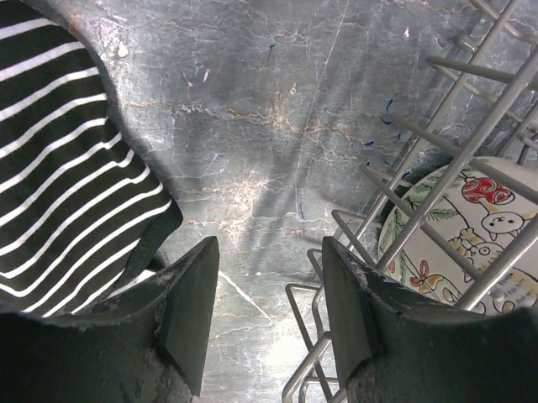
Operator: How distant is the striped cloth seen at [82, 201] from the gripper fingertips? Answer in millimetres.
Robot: Distance is 80 millimetres.
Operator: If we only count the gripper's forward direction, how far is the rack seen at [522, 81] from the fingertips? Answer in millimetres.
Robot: Approximately 10 millimetres.
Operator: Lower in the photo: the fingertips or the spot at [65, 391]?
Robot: The spot at [65, 391] is lower in the photo.
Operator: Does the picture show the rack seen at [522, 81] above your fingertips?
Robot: Yes.
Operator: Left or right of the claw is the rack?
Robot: Right, I think.
